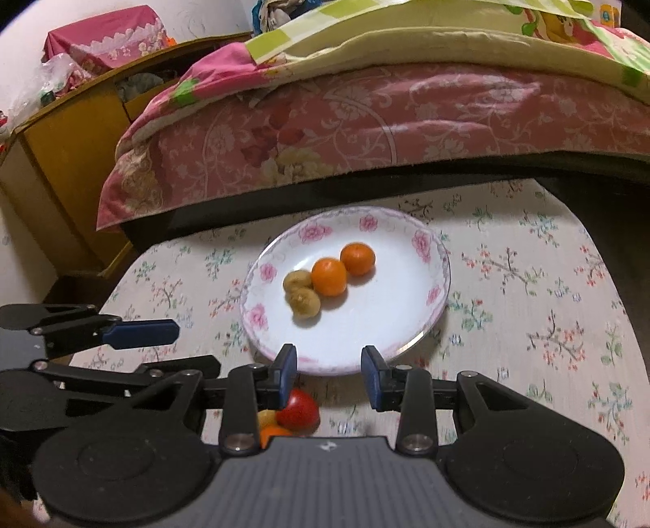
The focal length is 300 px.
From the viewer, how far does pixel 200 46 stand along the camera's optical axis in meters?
0.871

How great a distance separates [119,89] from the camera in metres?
0.642

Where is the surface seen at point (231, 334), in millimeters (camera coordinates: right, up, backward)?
(-95, -53, -280)

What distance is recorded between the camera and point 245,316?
246 millimetres

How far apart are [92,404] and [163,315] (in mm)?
250

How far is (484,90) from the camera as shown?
0.228m

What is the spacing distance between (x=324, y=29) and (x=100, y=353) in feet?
1.524

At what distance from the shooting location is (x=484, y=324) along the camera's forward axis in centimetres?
22.1

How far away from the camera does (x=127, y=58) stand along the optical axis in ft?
2.734

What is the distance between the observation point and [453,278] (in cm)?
25.9

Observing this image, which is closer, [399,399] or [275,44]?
[399,399]

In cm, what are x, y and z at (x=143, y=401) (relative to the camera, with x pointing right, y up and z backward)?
(-5.3, -3.5, -6.9)

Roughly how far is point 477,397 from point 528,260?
0.775 feet

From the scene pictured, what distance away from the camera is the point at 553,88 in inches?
7.89

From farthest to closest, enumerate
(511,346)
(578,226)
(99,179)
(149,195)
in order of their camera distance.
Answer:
(99,179) > (149,195) > (578,226) > (511,346)

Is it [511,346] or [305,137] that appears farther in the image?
[305,137]

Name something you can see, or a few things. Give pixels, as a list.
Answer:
- yellow wooden cabinet (61, 154)

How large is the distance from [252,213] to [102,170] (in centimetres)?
64.7
